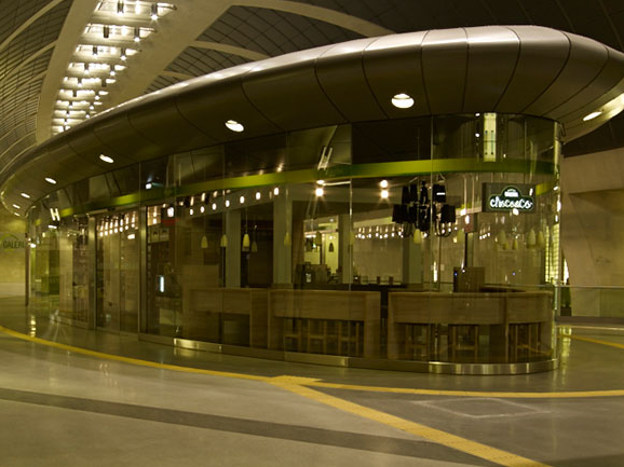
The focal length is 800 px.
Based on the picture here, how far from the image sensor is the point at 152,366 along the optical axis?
42.3 ft

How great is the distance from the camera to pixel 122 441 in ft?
22.4

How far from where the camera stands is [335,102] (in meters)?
13.3

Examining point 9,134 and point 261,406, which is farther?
point 9,134

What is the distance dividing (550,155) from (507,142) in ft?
3.85

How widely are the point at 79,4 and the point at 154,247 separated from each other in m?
15.5

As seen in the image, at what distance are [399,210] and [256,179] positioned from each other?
3.18 m

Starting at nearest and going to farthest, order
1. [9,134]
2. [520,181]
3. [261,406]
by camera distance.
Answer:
1. [261,406]
2. [520,181]
3. [9,134]

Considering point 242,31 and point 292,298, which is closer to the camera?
point 292,298

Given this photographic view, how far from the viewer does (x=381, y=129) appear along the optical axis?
13711 mm

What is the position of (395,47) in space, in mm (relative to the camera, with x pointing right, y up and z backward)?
(1158, 2673, -12195)

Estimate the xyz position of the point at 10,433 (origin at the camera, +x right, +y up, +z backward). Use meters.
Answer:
(-2.82, -1.86, -7.01)

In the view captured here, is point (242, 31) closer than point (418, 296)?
No

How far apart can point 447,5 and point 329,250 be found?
17.4 metres

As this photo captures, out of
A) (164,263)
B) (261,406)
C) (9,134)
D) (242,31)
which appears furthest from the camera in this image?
(9,134)

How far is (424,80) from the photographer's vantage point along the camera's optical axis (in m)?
12.4

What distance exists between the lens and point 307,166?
571 inches

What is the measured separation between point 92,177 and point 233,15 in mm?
14731

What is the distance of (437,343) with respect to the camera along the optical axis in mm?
12761

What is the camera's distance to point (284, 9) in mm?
32602

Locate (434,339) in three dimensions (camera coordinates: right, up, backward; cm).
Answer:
(188, -169, -1278)

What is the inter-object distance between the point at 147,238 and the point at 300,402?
380 inches

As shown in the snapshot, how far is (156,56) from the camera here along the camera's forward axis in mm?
36416
